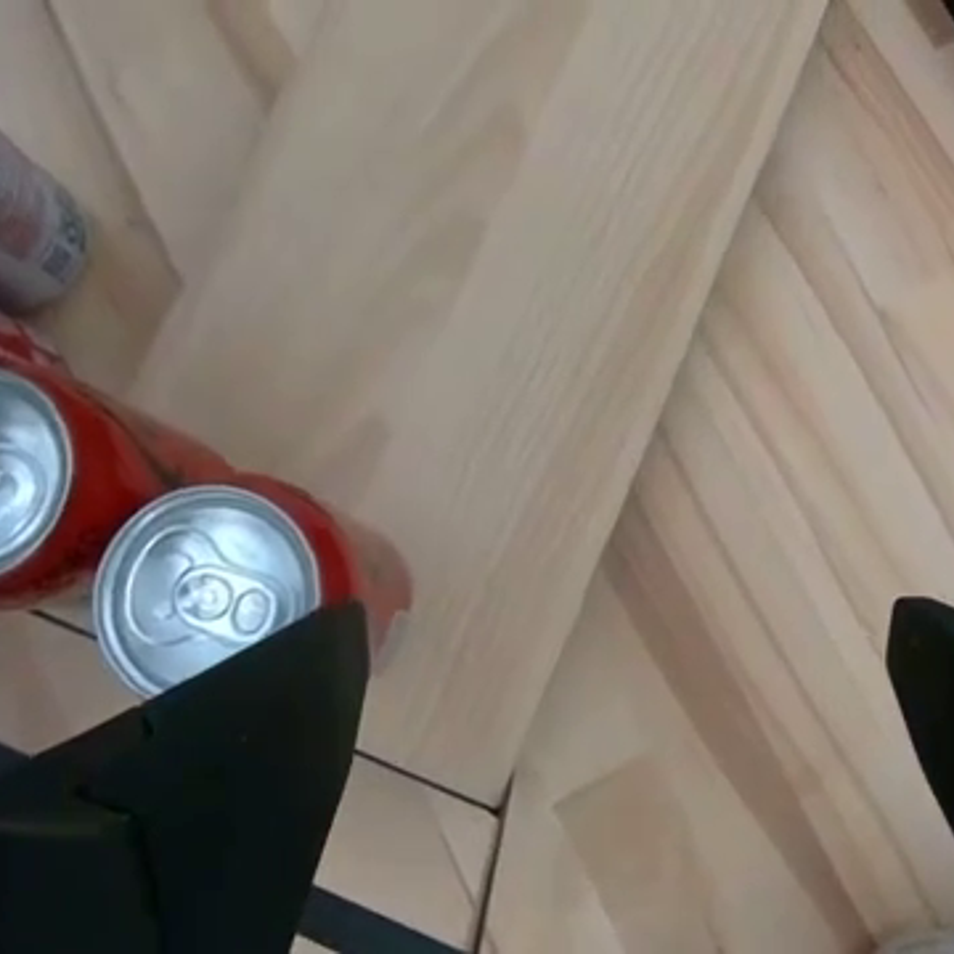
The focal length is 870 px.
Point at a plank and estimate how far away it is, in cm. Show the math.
Pixel: (420, 345)
Edges: (228, 228), (660, 404)
Apparent span = √((660 − 228)² + (404 − 228)²) = 466 px
Physical span ≈ 18.9 cm
Distance from the camera = focal length × physical span ÷ apparent span = 870 × 18.9 ÷ 466 = 35.3 cm
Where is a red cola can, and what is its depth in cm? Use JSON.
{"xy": [9, 465], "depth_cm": 21.0}
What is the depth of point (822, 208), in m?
0.401
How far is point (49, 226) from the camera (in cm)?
36.1
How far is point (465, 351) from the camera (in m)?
0.344
